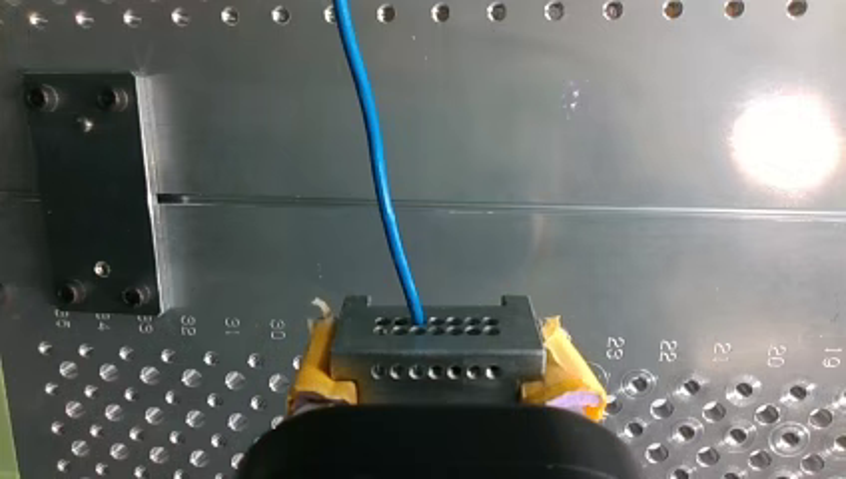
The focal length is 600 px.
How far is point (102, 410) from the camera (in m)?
0.278
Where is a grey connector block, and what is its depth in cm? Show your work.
Pixel: (435, 338)
Opposite edges: (330, 350), (543, 350)
Span in the image = 543 - 330 = 213 px
Physical span ~ 4.1 cm
Depth = focal length * physical span / span in the image = 600 * 4.1 / 213 = 11.5 cm
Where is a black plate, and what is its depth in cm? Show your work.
Pixel: (94, 188)
Opposite edges: (77, 75), (113, 312)
Span in the image = sqrt((113 - 77)**2 + (312 - 75)**2) = 240 px
Physical span ~ 9.7 cm
Depth = focal length * physical span / span in the image = 600 * 9.7 / 240 = 24.2 cm
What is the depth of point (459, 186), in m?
0.232
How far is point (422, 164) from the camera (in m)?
0.231
